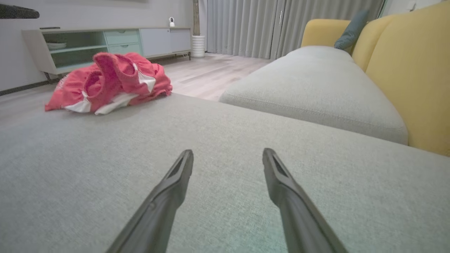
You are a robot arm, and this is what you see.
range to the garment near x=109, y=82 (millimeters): 311
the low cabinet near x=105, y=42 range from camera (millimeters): 1810
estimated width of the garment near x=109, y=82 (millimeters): 98
